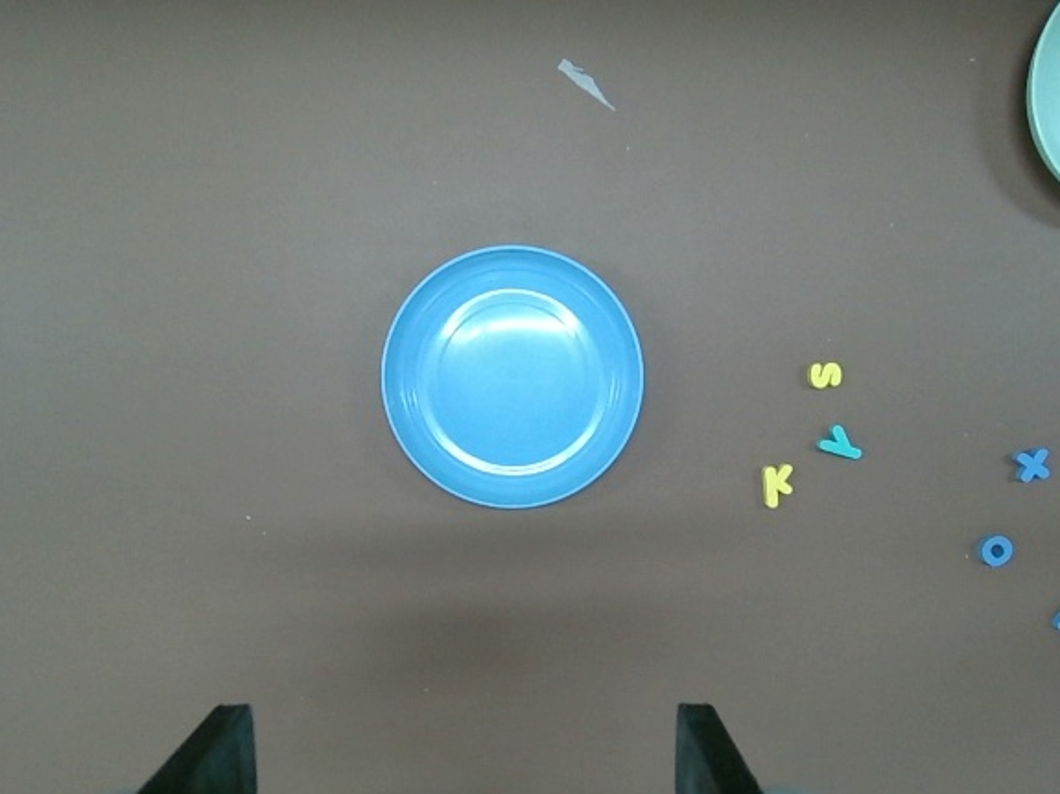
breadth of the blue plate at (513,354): 7.8 inches
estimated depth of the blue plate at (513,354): 21.8 inches
